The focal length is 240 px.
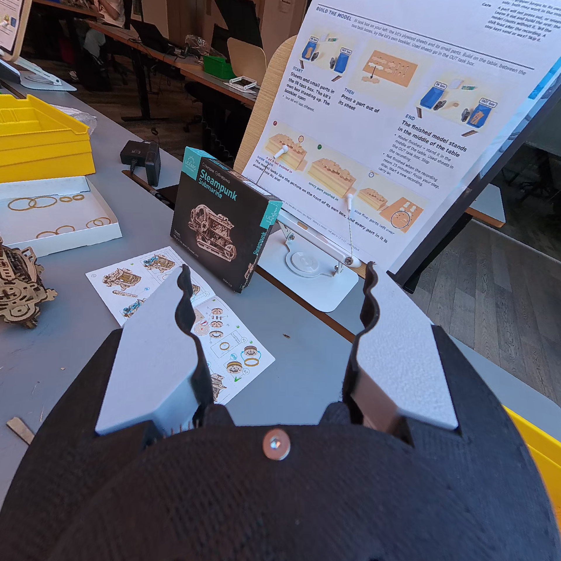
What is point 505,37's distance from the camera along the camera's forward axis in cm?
23.2

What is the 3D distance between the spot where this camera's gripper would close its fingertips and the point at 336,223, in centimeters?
22.2

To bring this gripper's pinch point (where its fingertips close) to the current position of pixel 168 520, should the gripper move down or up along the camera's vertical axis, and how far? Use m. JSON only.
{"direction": "down", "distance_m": 0.055}

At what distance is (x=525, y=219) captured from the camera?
373.3cm

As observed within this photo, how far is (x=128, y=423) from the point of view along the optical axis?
0.189 ft

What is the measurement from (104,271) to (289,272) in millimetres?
328

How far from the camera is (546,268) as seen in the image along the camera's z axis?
2.69 metres

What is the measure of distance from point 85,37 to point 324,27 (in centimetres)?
461.5

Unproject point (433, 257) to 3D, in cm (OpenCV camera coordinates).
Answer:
(112.7, -16.9, 173.8)

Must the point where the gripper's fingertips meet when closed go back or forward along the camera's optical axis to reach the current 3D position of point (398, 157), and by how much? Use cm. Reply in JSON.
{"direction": "forward", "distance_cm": 14.1}

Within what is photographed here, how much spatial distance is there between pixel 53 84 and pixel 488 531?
153.7 cm

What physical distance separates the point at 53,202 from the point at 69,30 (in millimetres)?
4313

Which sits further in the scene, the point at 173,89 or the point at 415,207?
the point at 173,89

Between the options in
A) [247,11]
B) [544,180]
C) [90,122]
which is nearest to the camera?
[90,122]

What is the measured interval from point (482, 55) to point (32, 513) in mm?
422

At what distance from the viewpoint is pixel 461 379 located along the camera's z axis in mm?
67

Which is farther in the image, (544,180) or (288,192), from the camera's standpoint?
(544,180)

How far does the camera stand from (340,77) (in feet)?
1.01

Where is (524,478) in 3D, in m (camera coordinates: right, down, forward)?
(0.050, 0.041, 0.048)

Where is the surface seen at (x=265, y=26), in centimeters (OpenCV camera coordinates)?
(-26.0, -438.8, 406.0)

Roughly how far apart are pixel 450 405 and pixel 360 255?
11.50 inches

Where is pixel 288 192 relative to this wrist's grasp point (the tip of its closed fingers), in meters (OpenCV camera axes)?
(0.015, -0.125, 0.219)

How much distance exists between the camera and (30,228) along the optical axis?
1.359ft

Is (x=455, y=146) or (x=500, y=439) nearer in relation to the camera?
(x=500, y=439)

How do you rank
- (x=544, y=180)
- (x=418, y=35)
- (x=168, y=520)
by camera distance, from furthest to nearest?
1. (x=544, y=180)
2. (x=418, y=35)
3. (x=168, y=520)

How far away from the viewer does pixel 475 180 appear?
26.4cm

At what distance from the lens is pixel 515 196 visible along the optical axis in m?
4.20
